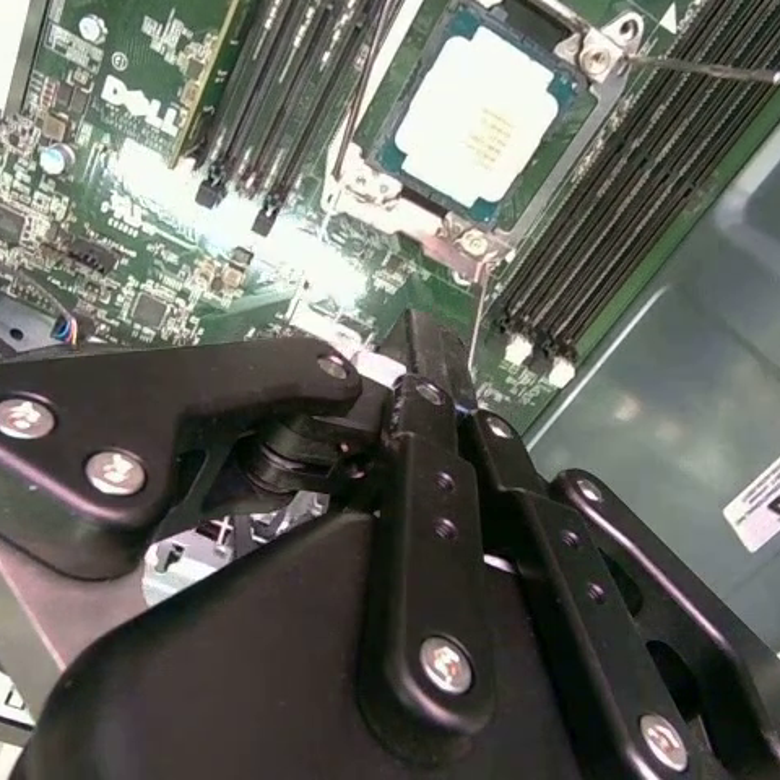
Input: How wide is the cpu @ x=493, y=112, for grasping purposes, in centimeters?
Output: 4
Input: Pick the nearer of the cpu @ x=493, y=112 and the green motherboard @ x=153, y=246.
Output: cpu
